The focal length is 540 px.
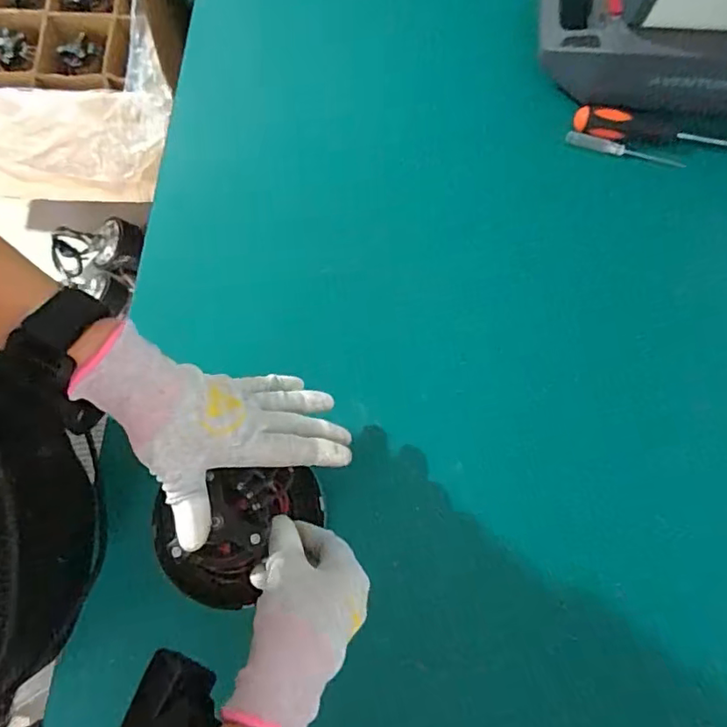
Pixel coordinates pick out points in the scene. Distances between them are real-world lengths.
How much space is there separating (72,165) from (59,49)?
0.21 m

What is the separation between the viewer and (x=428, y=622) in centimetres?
57.8

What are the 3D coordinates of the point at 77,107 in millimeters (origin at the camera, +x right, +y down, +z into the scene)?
(-501, -448, 946)

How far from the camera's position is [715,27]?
440mm

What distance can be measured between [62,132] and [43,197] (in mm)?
151

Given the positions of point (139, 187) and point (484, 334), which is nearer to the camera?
point (484, 334)

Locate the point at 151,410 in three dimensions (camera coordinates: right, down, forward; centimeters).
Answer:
(-11.8, 2.6, 29.9)

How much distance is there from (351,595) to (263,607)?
5.4 centimetres

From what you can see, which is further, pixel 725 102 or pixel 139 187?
pixel 139 187

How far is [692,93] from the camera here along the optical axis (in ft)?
1.58

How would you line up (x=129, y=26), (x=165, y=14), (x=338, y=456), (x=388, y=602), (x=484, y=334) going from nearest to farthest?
(x=338, y=456) < (x=388, y=602) < (x=484, y=334) < (x=165, y=14) < (x=129, y=26)

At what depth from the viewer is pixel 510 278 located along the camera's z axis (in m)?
0.65

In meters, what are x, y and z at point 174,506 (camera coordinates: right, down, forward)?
(-0.116, 0.088, 0.329)

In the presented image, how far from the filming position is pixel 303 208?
2.757 ft

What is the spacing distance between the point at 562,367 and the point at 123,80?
901 mm

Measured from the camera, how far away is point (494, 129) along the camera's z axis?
585 millimetres

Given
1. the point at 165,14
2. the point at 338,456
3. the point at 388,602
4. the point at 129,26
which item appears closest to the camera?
the point at 338,456

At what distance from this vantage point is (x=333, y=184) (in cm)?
82.4

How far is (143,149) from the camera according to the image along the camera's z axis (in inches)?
39.48

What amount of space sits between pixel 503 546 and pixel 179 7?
0.93m

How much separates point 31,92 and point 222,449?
3.155ft

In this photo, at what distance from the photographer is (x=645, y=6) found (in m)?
0.44

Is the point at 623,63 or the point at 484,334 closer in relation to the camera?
the point at 623,63
